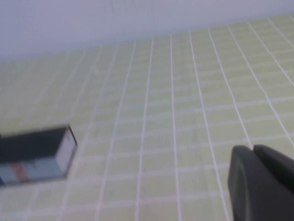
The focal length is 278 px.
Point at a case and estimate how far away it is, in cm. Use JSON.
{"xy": [34, 152], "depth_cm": 39.1}
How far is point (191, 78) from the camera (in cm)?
56.1
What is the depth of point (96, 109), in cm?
53.5
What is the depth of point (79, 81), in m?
0.660
